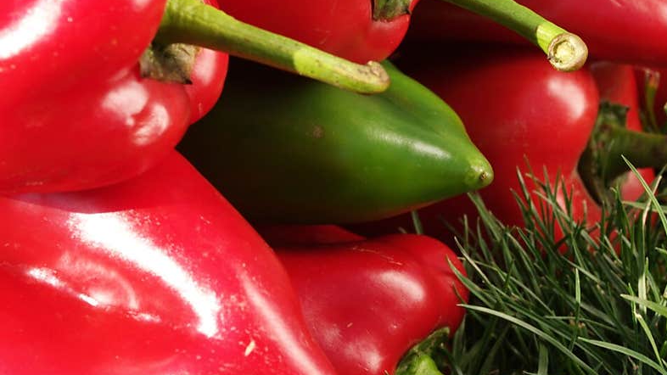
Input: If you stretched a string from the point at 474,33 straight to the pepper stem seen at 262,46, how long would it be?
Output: ~15.4 cm
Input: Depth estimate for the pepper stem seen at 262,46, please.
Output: ~45.9 cm
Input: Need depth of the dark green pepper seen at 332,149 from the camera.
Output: ~54.1 cm
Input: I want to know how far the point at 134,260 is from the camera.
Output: ~47.2 cm
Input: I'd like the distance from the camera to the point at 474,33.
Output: ~60.2 cm
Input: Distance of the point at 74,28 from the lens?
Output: ~43.9 cm
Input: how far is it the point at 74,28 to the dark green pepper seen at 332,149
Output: ~11.8 cm
